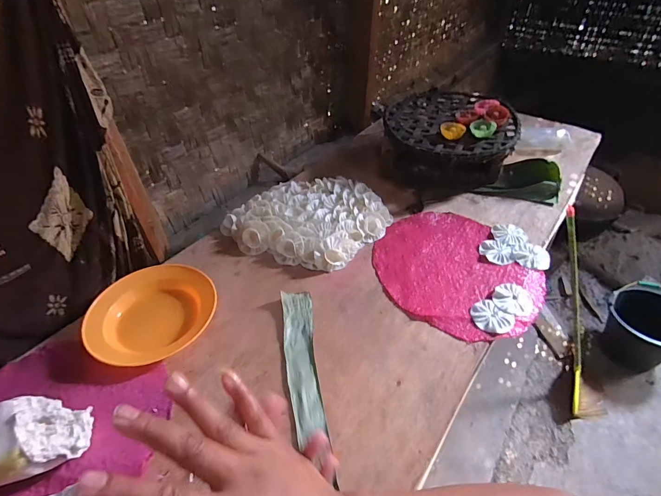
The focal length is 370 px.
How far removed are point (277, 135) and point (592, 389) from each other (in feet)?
5.344

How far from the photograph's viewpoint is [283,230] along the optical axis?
2.697 feet

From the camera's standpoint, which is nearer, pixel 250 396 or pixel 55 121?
pixel 250 396

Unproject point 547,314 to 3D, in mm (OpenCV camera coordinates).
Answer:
(1102, 339, 1792)

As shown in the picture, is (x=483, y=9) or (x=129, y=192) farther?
(x=483, y=9)

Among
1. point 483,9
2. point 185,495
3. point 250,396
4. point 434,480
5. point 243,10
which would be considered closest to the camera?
point 185,495

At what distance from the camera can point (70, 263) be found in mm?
689

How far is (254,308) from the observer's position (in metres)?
0.707

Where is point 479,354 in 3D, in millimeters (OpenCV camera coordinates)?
(262, 187, 623)

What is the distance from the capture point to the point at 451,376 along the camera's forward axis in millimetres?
594

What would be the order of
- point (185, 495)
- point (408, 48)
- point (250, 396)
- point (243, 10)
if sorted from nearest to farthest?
point (185, 495) < point (250, 396) < point (243, 10) < point (408, 48)

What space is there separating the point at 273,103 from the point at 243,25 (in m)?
0.228

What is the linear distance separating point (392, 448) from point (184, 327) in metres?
0.422

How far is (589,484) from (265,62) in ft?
5.814

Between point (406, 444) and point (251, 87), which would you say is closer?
point (406, 444)

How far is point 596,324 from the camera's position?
5.764ft

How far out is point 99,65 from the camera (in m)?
0.732

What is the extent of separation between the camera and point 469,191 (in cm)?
98.1

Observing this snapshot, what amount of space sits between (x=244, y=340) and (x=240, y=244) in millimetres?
258

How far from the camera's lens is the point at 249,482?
0.211 meters

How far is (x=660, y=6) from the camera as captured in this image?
1.719 m

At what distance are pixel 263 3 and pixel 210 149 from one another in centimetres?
38.6

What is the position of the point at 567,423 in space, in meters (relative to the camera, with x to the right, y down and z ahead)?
(0.953, 0.708, 1.405)
